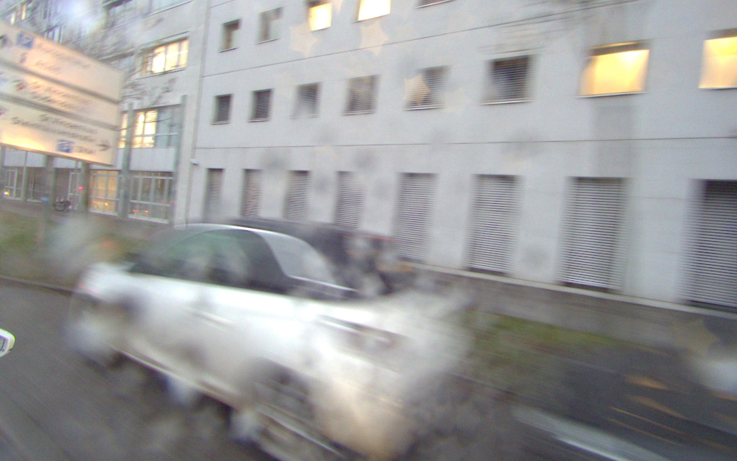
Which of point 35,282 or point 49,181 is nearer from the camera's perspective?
point 35,282

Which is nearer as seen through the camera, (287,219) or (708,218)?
(708,218)

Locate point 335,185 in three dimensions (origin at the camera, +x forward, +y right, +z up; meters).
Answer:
(14.73, -1.36, 2.06)

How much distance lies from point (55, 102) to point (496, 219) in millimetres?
11926

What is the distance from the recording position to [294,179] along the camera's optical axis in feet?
52.8

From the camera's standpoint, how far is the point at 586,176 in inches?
406

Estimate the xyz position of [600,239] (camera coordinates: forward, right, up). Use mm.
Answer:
(10263, 6239, 41)

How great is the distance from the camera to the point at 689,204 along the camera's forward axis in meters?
9.18

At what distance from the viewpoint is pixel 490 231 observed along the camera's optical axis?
1179cm

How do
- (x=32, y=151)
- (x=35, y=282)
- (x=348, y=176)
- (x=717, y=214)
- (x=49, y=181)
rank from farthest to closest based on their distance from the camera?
1. (x=49, y=181)
2. (x=348, y=176)
3. (x=717, y=214)
4. (x=32, y=151)
5. (x=35, y=282)

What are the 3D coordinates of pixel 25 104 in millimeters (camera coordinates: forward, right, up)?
(10008, -9102, 3461)

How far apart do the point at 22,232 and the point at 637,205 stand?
17723 mm

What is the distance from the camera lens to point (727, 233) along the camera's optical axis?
926 cm

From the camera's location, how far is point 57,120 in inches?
354

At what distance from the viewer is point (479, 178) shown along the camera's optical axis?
12042 mm

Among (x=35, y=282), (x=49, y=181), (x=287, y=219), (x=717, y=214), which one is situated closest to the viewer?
(x=35, y=282)

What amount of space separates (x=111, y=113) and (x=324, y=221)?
7.42m

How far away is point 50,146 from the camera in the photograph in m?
8.93

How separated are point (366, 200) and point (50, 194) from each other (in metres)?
33.9

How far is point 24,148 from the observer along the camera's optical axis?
8.53 m

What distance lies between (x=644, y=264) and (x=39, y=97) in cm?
1499

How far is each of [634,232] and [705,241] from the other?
64.4 inches

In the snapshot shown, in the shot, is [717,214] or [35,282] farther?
[717,214]
